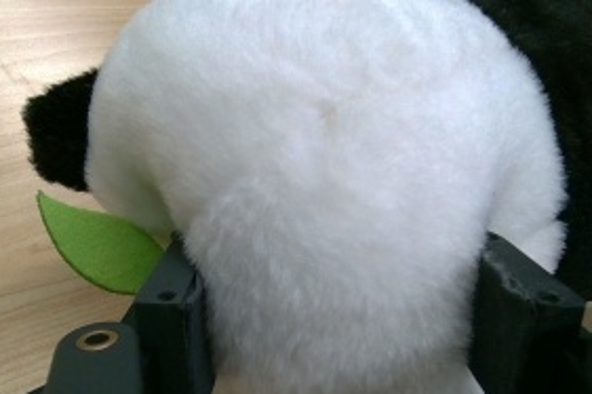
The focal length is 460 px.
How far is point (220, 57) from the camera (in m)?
0.083
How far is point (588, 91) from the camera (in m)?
0.112
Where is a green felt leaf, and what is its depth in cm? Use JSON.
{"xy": [110, 251], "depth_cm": 11.8}
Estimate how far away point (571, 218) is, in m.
0.105
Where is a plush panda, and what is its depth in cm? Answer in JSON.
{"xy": [336, 135], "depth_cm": 7.9}
